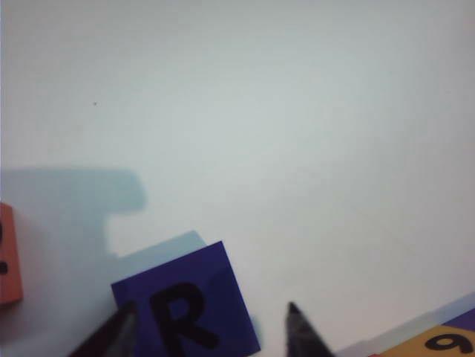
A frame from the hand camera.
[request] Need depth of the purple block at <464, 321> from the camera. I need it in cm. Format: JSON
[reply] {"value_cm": 22}
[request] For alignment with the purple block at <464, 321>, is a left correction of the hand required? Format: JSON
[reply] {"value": false}
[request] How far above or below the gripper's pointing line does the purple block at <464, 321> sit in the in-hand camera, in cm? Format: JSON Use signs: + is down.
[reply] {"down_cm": 11}
